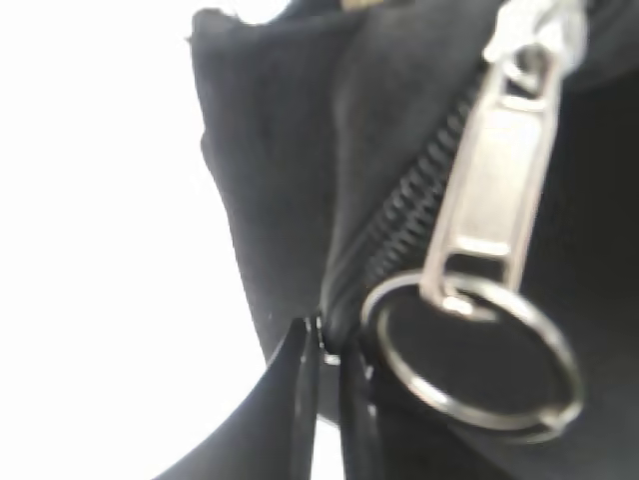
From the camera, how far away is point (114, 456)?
18.9 cm

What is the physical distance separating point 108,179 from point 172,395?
12.7 cm

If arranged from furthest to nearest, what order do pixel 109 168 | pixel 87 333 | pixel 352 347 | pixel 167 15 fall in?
1. pixel 167 15
2. pixel 109 168
3. pixel 87 333
4. pixel 352 347

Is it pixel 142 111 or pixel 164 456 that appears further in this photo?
pixel 142 111

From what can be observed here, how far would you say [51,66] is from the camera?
12.91 inches

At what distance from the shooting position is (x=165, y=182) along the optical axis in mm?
262

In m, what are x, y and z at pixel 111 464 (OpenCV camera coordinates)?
(-0.079, 0.091, 0.188)

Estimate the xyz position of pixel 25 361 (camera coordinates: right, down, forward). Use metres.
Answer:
(-0.127, 0.059, 0.214)

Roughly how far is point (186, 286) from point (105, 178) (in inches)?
3.43

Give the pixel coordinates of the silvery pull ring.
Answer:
(474, 354)

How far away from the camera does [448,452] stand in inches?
2.69

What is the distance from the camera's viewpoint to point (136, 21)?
34.9 cm

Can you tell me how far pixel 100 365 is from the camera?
21.0 cm

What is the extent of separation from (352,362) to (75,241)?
0.20 metres

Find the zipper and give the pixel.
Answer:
(414, 195)

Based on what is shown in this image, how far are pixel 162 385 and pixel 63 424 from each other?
0.133ft

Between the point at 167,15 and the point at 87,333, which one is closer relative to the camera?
the point at 87,333

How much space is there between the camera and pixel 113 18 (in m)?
0.35

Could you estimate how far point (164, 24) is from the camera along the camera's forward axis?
13.50 inches
